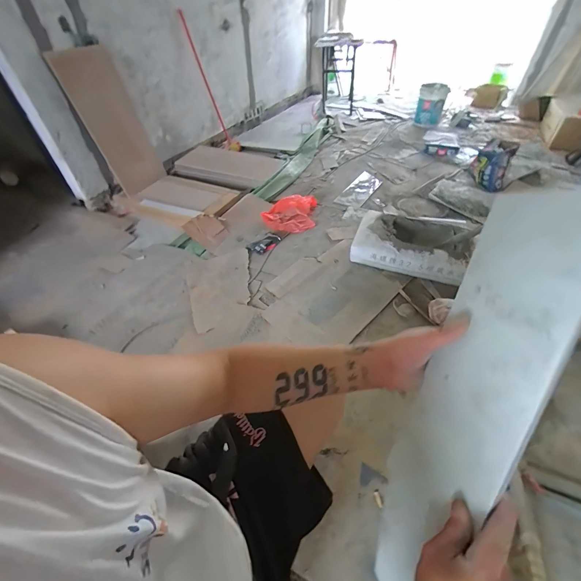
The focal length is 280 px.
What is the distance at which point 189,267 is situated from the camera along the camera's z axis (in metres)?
1.565

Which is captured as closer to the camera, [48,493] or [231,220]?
[48,493]

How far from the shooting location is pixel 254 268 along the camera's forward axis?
1.565 meters

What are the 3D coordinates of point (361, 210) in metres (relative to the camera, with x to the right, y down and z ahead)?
(0.472, -0.530, 1.891)

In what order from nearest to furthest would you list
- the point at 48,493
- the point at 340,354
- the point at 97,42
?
1. the point at 48,493
2. the point at 340,354
3. the point at 97,42

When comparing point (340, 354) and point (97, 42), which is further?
point (97, 42)

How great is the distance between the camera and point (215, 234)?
67.83 inches

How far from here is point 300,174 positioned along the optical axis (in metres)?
2.362

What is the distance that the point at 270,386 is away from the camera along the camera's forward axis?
15.33 inches

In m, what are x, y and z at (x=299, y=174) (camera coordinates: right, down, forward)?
(0.074, -0.959, 2.361)

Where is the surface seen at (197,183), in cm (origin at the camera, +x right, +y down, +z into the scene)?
(-68.7, -78.4, 209.7)

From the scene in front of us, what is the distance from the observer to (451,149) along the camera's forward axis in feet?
7.800

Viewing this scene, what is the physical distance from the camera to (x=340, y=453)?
3.003 feet

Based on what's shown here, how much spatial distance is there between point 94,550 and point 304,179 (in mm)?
2438

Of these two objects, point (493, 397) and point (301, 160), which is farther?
point (301, 160)

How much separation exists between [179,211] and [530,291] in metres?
1.948

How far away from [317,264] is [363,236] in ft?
0.942

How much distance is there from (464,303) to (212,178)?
2139 mm

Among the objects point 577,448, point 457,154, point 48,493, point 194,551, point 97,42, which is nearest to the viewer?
point 48,493

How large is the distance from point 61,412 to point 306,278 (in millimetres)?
1310

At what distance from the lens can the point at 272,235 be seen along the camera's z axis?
168.4 centimetres

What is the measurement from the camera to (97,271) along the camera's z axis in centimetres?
158.2
